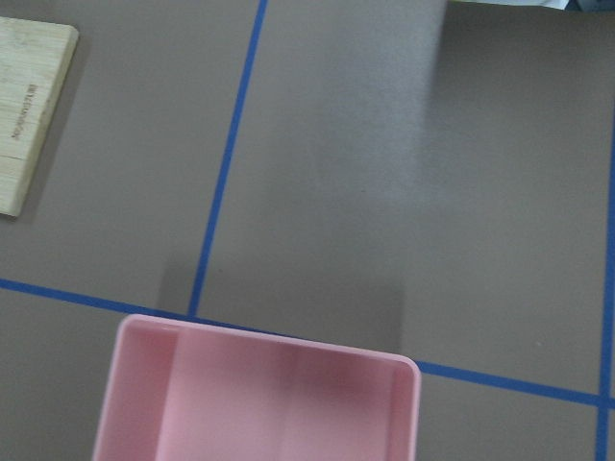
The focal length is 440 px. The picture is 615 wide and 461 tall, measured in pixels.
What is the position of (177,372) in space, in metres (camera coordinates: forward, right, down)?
(0.455, -0.135, 0.147)

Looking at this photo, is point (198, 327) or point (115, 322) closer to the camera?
point (198, 327)

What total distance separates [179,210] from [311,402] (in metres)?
0.248

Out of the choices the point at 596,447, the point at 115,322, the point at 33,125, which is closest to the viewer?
the point at 596,447

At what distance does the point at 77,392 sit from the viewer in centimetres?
46.6

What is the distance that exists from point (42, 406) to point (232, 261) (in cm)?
25.1

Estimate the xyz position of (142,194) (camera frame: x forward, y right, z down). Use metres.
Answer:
(0.502, -0.188, -0.039)

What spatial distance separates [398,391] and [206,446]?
7.75 inches

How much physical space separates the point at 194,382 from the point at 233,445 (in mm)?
72

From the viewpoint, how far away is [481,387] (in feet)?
1.388

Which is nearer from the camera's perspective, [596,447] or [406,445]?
[406,445]

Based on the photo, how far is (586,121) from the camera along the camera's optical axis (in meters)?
0.462

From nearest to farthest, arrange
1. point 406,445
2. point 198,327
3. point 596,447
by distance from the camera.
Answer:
point 406,445 < point 198,327 < point 596,447

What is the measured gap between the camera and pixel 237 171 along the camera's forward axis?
495 mm

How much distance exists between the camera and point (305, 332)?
0.452 m

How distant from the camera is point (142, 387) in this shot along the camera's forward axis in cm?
40.5

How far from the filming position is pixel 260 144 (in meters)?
0.498

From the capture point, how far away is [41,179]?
0.520 meters

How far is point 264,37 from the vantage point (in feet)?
1.721

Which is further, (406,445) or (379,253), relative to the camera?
(379,253)

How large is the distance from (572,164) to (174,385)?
46.5 centimetres

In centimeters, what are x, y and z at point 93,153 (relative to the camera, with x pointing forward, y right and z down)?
(51.9, -25.1, -8.9)

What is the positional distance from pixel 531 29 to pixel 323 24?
0.232 meters
